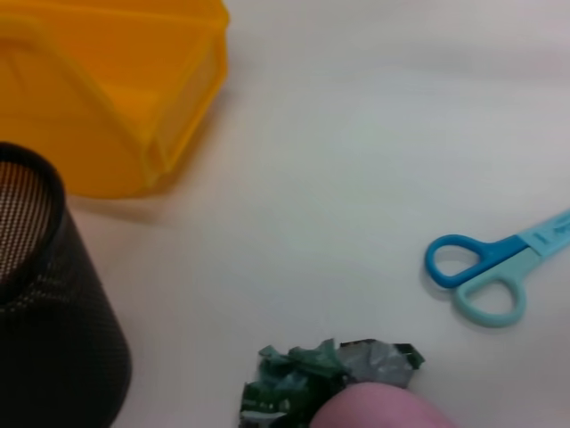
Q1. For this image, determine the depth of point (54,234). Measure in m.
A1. Approximately 0.166 meters.

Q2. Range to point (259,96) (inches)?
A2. Approximately 15.6 inches.

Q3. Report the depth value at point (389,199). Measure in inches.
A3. Approximately 12.5 inches.

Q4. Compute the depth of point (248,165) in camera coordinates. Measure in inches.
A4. Approximately 13.5 inches.

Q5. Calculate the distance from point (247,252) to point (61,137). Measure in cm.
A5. Approximately 11.3 centimeters.

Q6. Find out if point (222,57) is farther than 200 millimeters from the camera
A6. Yes.

